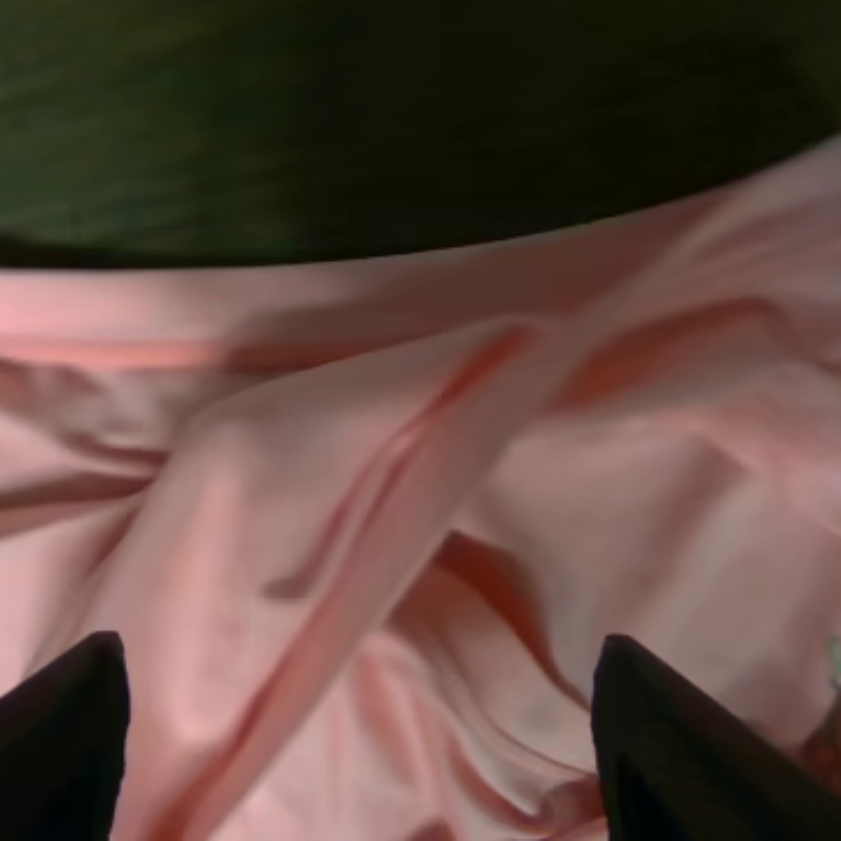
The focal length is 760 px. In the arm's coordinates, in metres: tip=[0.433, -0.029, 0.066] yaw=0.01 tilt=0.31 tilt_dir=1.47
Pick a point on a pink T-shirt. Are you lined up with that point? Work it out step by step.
Pink T-shirt: at (363, 475)
Going straight down, the gripper lands at: (350, 558)
Error right in the image ≈ 0.002 m
Error up in the image ≈ 0.017 m
Image right, in the arm's axes = (cos(yaw), sin(yaw)) = (cos(0.01), sin(0.01)) = (1.000, 0.010)
Image up, in the arm's axes = (-sin(yaw), cos(yaw)) = (-0.010, 1.000)
Move = error right × image right + error up × image up = 0.002 × (1.000, 0.010) + 0.017 × (-0.010, 1.000) = (0.002, 0.017) m
Goal = tip + move = (0.433, -0.029) + (0.002, 0.017) = (0.435, -0.012) m
Length of the move = √(0.002² + 0.017²) = 0.017 m
Lined up (within 0.02 m)? 0.017 < 0.02, so yes
